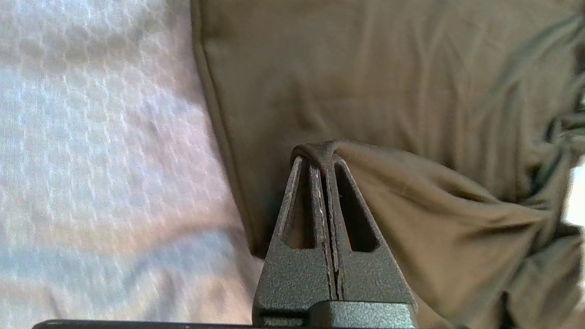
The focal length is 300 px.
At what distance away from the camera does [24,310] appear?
0.371 feet

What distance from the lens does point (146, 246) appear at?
0.13 meters

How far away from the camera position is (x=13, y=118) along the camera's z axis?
10.5 cm

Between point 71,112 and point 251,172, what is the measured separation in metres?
0.08

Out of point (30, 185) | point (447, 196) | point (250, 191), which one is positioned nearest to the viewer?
point (30, 185)

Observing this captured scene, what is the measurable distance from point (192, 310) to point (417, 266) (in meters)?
0.16

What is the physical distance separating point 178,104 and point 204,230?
62mm

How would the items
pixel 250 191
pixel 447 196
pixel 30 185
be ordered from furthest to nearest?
pixel 447 196
pixel 250 191
pixel 30 185

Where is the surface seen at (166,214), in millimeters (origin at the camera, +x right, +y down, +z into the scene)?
(-59, 21, 137)

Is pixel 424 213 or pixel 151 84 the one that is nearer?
pixel 151 84

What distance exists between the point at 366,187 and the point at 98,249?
0.14m

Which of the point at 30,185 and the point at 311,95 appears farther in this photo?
the point at 311,95

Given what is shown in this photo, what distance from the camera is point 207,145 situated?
0.14 meters

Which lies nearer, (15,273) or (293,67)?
(15,273)

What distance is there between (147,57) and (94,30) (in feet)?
0.07

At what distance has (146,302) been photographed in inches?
5.19

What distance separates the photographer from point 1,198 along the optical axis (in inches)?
4.16

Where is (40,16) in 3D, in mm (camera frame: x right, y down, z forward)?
(-91, -55, 106)

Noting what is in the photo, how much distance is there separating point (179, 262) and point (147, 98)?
0.08 metres

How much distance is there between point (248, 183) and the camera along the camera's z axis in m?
0.15

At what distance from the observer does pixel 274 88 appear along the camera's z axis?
15.5cm

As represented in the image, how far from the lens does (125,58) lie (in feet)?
0.39

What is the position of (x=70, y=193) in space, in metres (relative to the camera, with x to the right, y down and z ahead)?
(-0.089, 0.010, 0.116)
